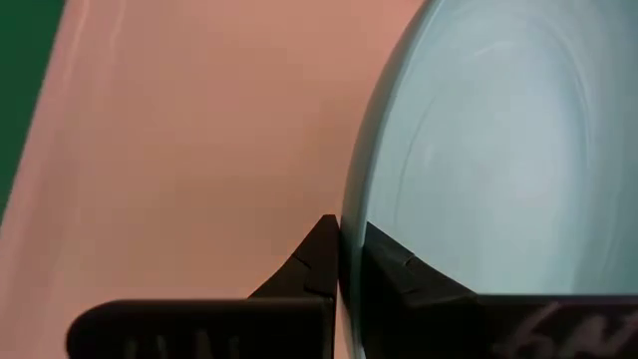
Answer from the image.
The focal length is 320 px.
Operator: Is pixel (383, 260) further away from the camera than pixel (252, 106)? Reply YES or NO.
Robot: NO
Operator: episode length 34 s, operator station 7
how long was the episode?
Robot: 34 s
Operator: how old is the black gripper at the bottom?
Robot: Can't tell its age from a photo.
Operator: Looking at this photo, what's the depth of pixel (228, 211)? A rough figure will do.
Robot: 22 centimetres
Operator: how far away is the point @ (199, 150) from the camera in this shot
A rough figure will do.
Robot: 21 centimetres
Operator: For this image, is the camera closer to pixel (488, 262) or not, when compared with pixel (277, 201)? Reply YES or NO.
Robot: YES
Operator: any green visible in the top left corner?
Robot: Yes, there's a dark green patch there.
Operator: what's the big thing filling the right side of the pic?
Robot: It looks like a pale blue plate, tilted up on its edge.
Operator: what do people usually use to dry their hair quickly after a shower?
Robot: a hair dryer
